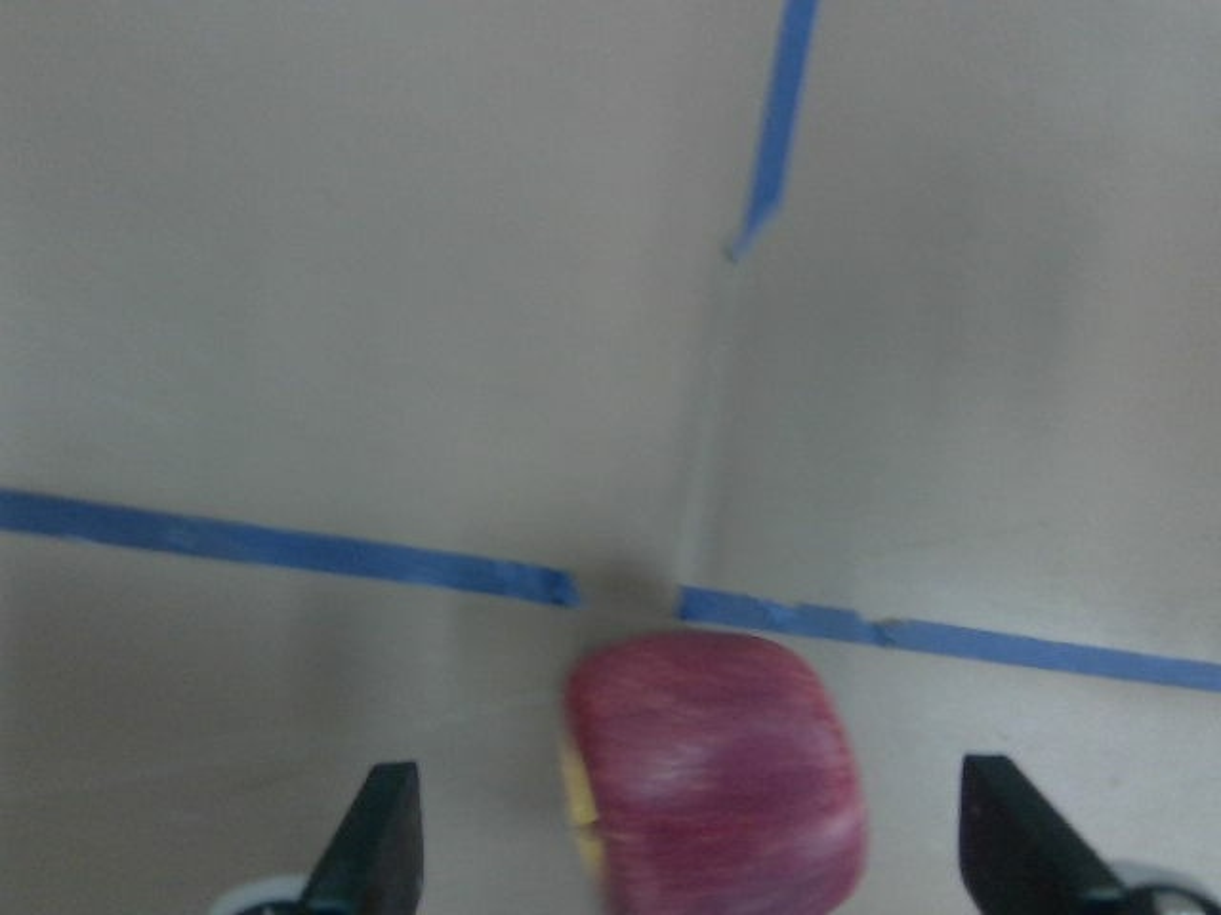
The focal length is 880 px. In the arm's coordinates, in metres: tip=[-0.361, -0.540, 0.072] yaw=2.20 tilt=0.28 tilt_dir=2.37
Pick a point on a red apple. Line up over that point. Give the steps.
Red apple: pixel (710, 738)
Going straight down, the gripper lands at: (582, 656)
Offset right in the picture ≈ 0.023 m
Offset up in the picture ≈ -0.013 m
Picture right, in the arm's axes = (cos(yaw), sin(yaw)) = (cos(2.20), sin(2.20)) = (-0.589, 0.808)
Picture up, in the arm's axes = (-sin(yaw), cos(yaw)) = (-0.808, -0.589)
Move = offset right * picture right + offset up * picture up = 0.023 * (-0.589, 0.808) + (-0.013) * (-0.808, -0.589) = (-0.003, 0.026) m
Target = tip + move = (-0.361, -0.540) + (-0.003, 0.026) = (-0.364, -0.514) m
Length of the move = sqrt((-0.003)^2 + 0.026^2) = 0.026 m
Lined up before the move (within 0.02 m)? 0.026 >= 0.02, so no
